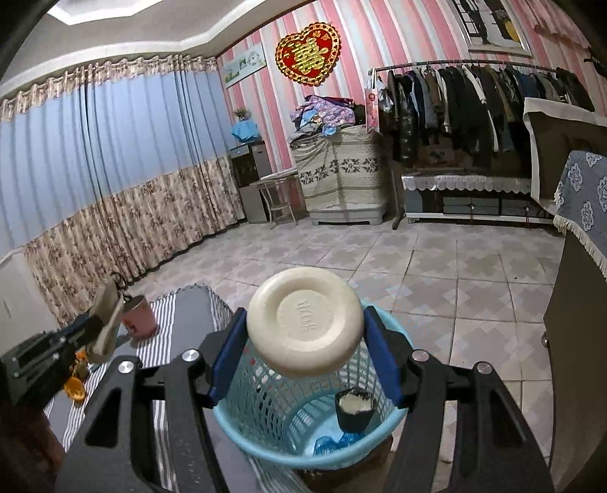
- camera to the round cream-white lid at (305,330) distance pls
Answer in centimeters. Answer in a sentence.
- The picture puts the round cream-white lid at (305,330) at a depth of 10 cm.
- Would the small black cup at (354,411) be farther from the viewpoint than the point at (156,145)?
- no
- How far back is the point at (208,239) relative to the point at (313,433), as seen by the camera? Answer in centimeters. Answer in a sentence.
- Relative to the point at (313,433), the point at (208,239) is further back by 248 cm.
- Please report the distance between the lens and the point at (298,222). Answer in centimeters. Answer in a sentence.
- In this image, the depth of the point at (298,222) is roughly 256 cm.
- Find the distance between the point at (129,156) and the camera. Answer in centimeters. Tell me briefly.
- The point at (129,156) sits 184 cm from the camera.
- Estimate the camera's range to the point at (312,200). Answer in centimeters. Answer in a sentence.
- Judging by eye, the point at (312,200) is 218 cm from the camera.
